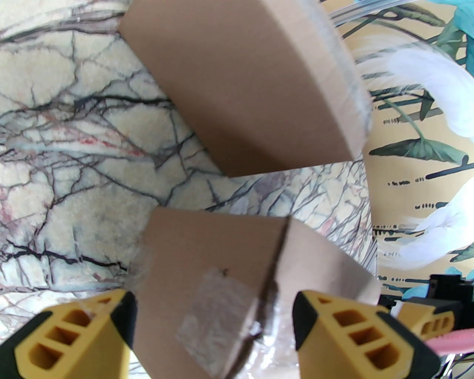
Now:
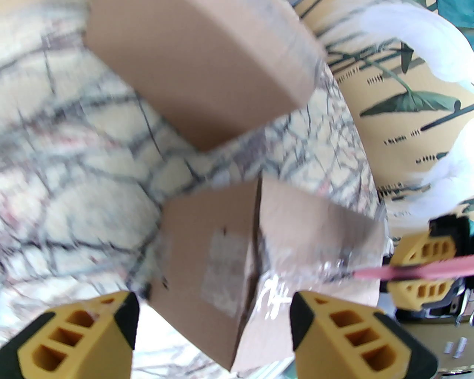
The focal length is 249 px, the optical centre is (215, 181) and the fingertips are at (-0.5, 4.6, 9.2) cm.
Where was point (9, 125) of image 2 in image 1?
[20, 111]
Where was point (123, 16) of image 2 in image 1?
[178, 12]
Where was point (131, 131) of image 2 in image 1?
[157, 141]
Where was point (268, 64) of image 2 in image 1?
[334, 109]
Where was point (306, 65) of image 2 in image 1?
[361, 114]
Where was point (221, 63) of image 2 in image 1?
[283, 95]
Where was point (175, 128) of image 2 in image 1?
[204, 146]
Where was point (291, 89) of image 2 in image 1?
[348, 139]
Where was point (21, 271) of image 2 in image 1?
[14, 280]
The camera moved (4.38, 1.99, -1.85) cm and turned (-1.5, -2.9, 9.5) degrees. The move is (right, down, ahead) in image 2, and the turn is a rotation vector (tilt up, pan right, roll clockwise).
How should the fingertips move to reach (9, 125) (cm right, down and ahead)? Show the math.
Match in image 1: (20, 111)
Lens distortion: too large to triangulate
Estimated depth ≈ 19.3 cm
Right of the camera ≈ -22.9 cm
Down from the camera ≈ -6.3 cm
Offset = (right, down, depth) - fingertips = (-22.9, -6.3, 19.3) - (-0.5, 4.6, 9.2) = (-22.4, -10.9, 10.1) cm
Between the fingers? no
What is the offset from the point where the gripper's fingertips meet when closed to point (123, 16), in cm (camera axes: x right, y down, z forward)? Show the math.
Match in image 1: (178, 12)
Lens distortion: too large to triangulate
Estimated depth ≈ 18.6 cm
Right of the camera ≈ -9.0 cm
Down from the camera ≈ -16.1 cm
Offset = (right, down, depth) - fingertips = (-9.0, -16.1, 18.6) - (-0.5, 4.6, 9.2) = (-8.5, -20.7, 9.4) cm
Between the fingers? no
